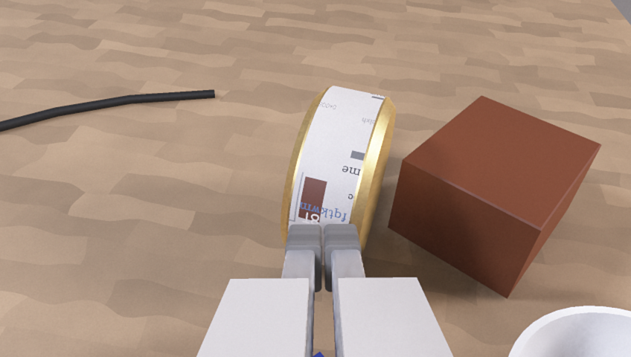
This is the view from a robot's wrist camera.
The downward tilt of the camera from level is 40 deg.
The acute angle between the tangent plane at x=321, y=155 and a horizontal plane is 40 deg.
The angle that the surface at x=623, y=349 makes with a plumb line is 17 deg.
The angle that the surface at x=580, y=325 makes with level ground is 80 deg.
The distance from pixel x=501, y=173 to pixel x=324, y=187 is 10 cm.
